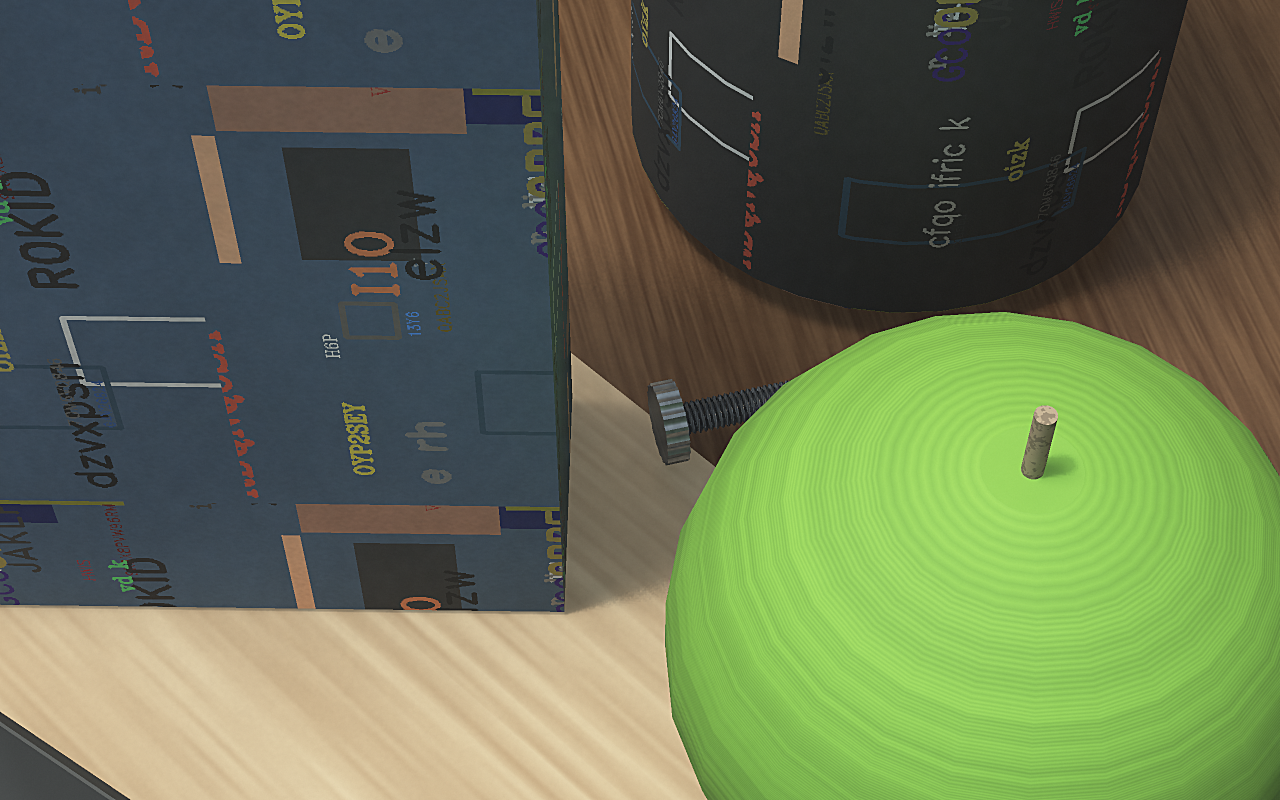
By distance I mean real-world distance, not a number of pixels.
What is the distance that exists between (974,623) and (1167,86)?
166mm

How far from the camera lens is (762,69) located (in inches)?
12.52

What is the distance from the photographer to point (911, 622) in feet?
0.811

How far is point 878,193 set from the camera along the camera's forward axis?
32.9cm

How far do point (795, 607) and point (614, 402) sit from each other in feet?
0.320

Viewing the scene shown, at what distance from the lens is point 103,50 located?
9.30 inches

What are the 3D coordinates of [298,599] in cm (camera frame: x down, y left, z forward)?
(2.7, 4.7, 32.3)

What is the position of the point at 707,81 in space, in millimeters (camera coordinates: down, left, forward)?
(-45, -9, 329)

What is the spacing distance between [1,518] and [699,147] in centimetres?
11.1

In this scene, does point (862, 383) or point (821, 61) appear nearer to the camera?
point (862, 383)

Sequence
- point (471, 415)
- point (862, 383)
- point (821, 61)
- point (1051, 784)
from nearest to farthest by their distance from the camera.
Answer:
1. point (1051, 784)
2. point (862, 383)
3. point (471, 415)
4. point (821, 61)

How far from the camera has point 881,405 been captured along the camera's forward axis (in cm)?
26.2

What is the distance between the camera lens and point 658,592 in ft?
1.075

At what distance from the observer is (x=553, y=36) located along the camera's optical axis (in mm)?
269

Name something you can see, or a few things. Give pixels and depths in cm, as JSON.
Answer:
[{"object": "bolt", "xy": [697, 415], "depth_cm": 33.6}]

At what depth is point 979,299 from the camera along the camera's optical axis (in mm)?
350

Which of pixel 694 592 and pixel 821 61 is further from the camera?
pixel 821 61

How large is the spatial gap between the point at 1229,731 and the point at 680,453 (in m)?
0.105
